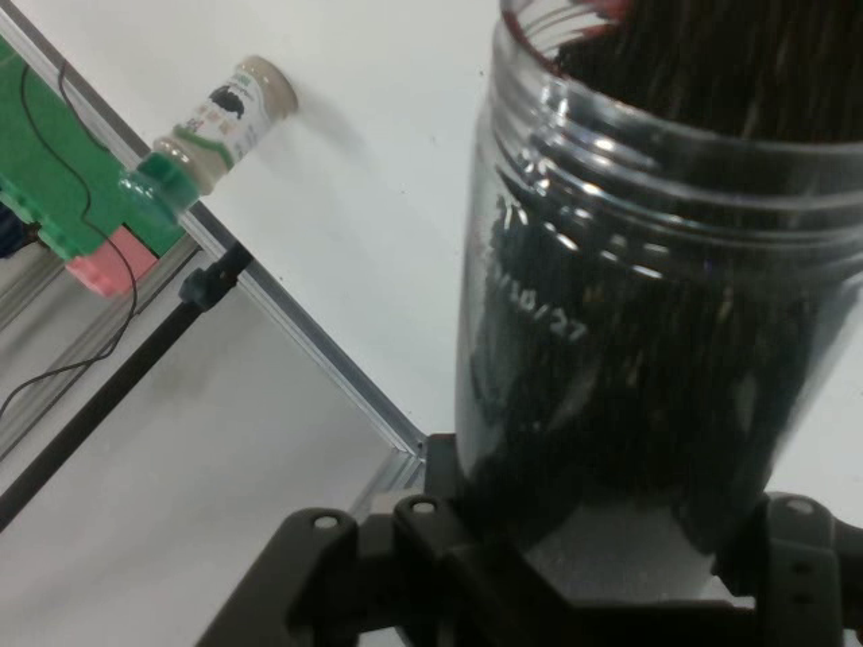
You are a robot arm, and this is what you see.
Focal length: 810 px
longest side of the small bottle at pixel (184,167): 4.2 inches
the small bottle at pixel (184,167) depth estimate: 16.8 inches
